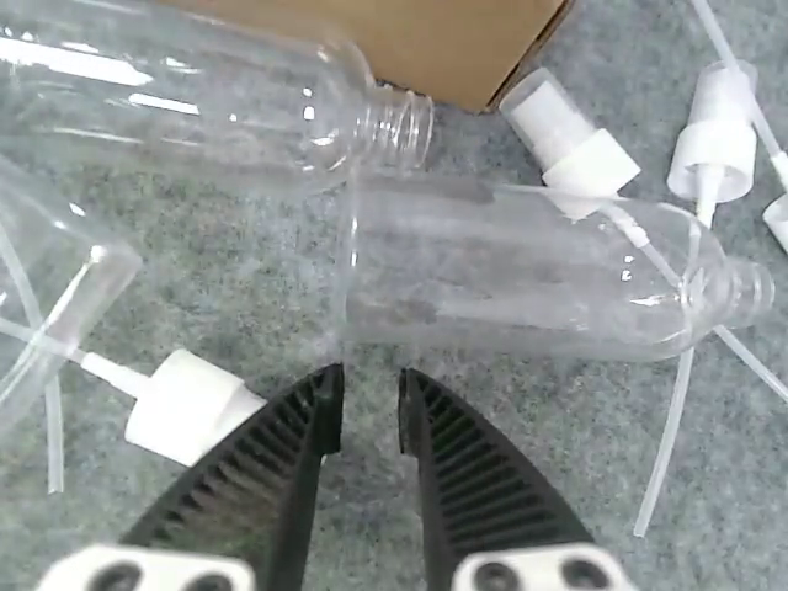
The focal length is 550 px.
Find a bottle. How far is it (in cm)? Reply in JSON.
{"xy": [452, 261], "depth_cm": 14.6}
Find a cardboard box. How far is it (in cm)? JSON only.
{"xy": [461, 52], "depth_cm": 15.2}
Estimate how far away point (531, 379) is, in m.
0.16
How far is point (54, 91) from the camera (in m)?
0.14
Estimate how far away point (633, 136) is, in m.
0.18
